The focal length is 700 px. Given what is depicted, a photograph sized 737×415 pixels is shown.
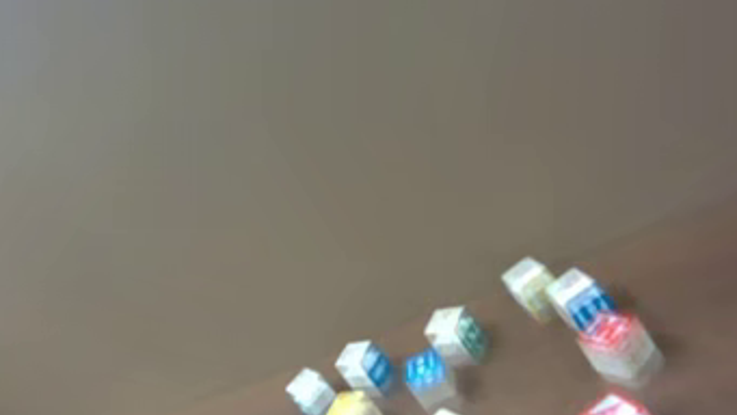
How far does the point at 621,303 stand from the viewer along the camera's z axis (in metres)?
0.562

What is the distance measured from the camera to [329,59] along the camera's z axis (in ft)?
1.884

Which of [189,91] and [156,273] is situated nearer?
[189,91]

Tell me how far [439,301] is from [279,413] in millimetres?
194

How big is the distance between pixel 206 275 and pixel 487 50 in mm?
349

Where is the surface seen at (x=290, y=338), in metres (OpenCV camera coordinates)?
(-0.083, 0.138, 0.732)

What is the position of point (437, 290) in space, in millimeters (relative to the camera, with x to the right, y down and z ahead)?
(62, 79, 678)

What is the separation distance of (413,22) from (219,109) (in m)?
0.180

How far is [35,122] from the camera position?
25.00 inches

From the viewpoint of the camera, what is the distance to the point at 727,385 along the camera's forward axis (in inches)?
17.83

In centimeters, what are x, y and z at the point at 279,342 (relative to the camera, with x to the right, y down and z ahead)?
(-9.5, 14.4, 73.7)

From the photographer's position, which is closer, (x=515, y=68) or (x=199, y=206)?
(x=515, y=68)

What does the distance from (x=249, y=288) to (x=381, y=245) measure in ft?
0.482

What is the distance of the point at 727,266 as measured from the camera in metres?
0.537

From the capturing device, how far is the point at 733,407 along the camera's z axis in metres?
0.439

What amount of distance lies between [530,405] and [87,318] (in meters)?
0.493

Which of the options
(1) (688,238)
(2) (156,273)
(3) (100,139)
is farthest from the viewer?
(2) (156,273)

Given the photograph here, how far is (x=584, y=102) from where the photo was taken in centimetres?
57.1

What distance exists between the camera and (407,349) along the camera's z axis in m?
0.664

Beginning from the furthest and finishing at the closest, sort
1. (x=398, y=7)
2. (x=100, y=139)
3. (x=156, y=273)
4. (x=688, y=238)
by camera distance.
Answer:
1. (x=156, y=273)
2. (x=100, y=139)
3. (x=688, y=238)
4. (x=398, y=7)

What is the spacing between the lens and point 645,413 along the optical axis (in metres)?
0.427

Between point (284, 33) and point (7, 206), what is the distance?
364 mm
